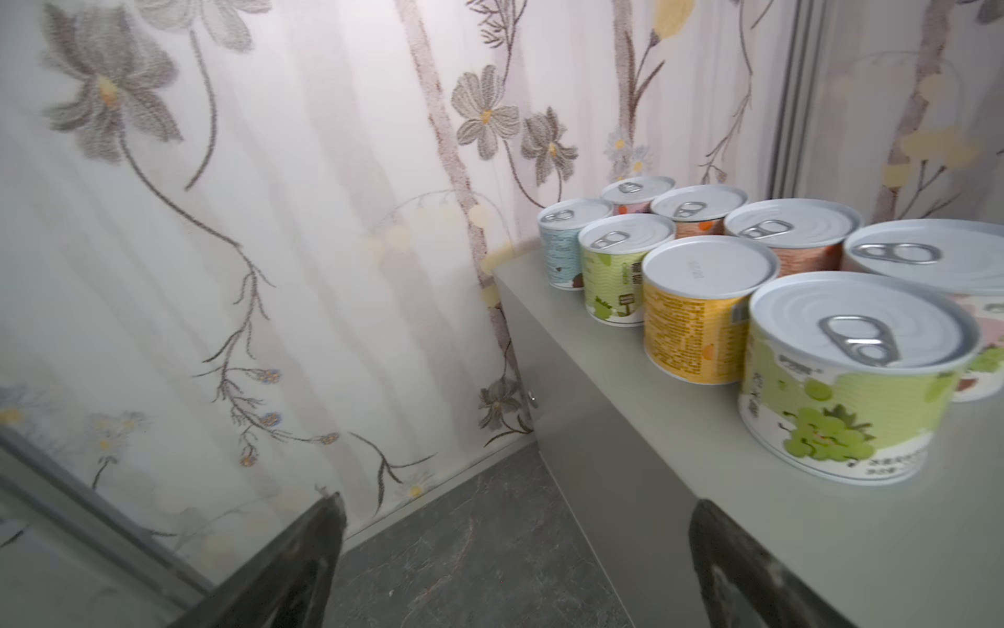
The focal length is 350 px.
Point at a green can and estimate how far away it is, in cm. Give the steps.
Pixel: (618, 240)
Edge pixels: (626, 214), (626, 326)
Span in pixels = 326 - 214 = 112 px
Actual span ~ 9.2 cm
Distance from the camera = focal length * actual span / span in pixels = 350 * 9.2 / 112 = 28.7 cm
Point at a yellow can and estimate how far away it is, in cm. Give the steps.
Pixel: (702, 273)
Edge pixels: (672, 375), (721, 236)
Span in pixels = sqrt((721 - 672)**2 + (375 - 236)**2) = 147 px
Actual span ~ 9.5 cm
Distance from the camera = focal length * actual span / span in pixels = 350 * 9.5 / 147 = 22.6 cm
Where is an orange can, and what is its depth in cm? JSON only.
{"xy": [698, 205], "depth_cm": 29.7}
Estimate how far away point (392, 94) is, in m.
0.413
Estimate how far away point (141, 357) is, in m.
0.392
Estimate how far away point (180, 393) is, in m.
0.421
